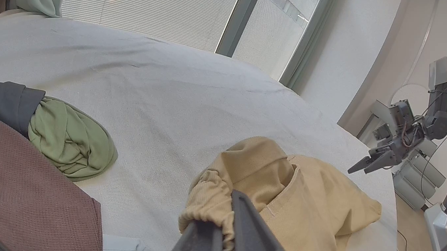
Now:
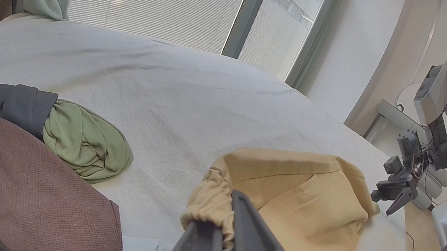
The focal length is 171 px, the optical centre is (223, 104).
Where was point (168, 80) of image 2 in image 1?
[158, 77]
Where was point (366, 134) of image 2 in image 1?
[359, 135]
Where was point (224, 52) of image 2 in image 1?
[218, 51]
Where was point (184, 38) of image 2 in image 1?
[178, 36]
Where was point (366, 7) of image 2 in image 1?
[361, 8]
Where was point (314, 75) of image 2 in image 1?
[309, 74]
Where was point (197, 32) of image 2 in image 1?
[191, 30]
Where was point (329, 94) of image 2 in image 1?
[323, 94]
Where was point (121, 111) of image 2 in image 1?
[108, 109]
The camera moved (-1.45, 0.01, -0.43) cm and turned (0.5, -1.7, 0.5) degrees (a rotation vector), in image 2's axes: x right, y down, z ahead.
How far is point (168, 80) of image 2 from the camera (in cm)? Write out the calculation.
Same point in image 1: (158, 77)
Lens distortion: small
With the camera's turn undone = (158, 77) rotated by (-0.5, 1.7, -0.5) degrees = (164, 79)
Parallax in x = 164 - 168 = -4 px, too small to triangulate
Depth ~ 51.0 cm
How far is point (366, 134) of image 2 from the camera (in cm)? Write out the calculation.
Same point in image 1: (359, 135)
Lens distortion: too large to triangulate
Depth ~ 196.8 cm
